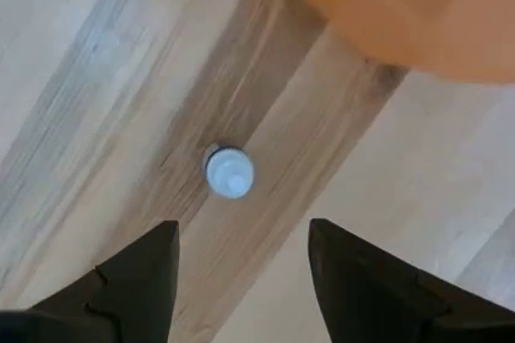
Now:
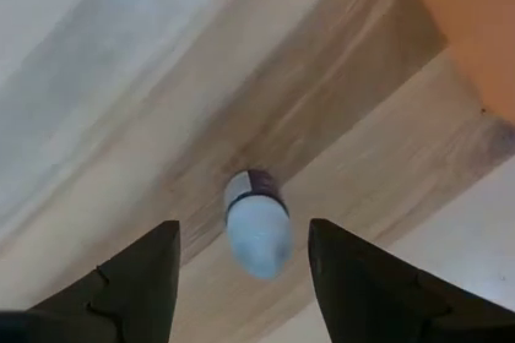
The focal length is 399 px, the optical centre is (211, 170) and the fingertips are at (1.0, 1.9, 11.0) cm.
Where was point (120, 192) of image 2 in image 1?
[126, 181]
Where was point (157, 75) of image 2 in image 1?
[133, 90]
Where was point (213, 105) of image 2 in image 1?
[179, 101]
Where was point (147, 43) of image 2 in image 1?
[121, 70]
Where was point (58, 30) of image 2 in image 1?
[54, 78]
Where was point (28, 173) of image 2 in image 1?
[53, 185]
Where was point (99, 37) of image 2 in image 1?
[84, 77]
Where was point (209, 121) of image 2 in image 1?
[179, 113]
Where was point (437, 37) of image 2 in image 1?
[320, 18]
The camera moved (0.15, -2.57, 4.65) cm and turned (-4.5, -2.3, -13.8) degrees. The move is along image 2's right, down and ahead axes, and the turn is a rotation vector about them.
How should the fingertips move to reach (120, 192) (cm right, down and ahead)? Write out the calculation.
Match in image 1: (126, 181)
Lens distortion: small
With the camera's turn undone = (126, 181) rotated by (4.5, 2.3, 13.8) degrees = (146, 131)
Shift in y = 131 - 192 = -61 px
Pixels from centre = 131 - 170 = -39 px
Depth = (focal length × move down - pixels from centre × move ahead) / shift = (399 × (-2.57) - (-39) × 4.65) / (-61) = (-1025.43 - (-181.35)) / (-61) = -844.08 / (-61) = 13.8 cm
Right of the camera = (x - centre x) × depth / focal length = (120 - 211) × 13.8 / 399 = -3.1 cm
Down from the camera = (y - centre y) × depth / focal length = (192 - 170) × 13.8 / 399 = 0.8 cm
Offset = (right, down, depth) - fingertips = (-3.1, 0.8, 13.8) - (1.0, 1.9, 11.0) = (-4.1, -1.1, 2.8) cm
Between the fingers? no
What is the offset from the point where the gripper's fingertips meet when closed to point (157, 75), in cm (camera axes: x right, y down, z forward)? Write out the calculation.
Match in image 1: (133, 90)
Lens distortion: small
With the camera's turn undone = (133, 90) rotated by (4.5, 2.3, 13.8) degrees = (173, 43)
Shift in y = 43 - 75 = -32 px
Pixels from centre = 43 - 170 = -127 px
Depth = (focal length × move down - pixels from centre × move ahead) / shift = (399 × (-2.57) - (-127) × 4.65) / (-32) = (-1025.43 - (-590.55)) / (-32) = -434.88 / (-32) = 13.6 cm
Right of the camera = (x - centre x) × depth / focal length = (157 - 211) × 13.6 / 399 = -1.8 cm
Down from the camera = (y - centre y) × depth / focal length = (75 - 170) × 13.6 / 399 = -3.2 cm
Offset = (right, down, depth) - fingertips = (-1.8, -3.2, 13.6) - (1.0, 1.9, 11.0) = (-2.8, -5.1, 2.6) cm
Between the fingers? no
